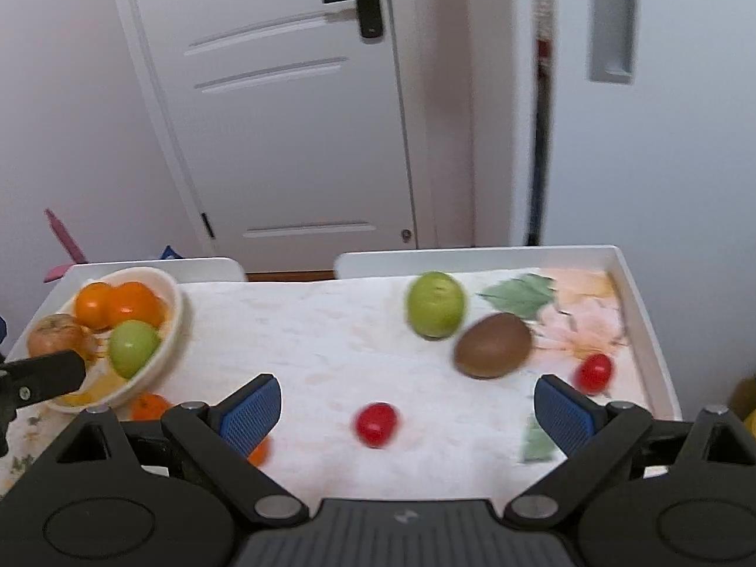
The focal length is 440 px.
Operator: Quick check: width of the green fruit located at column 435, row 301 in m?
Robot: about 0.049 m
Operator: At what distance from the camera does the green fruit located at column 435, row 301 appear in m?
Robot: about 0.352 m
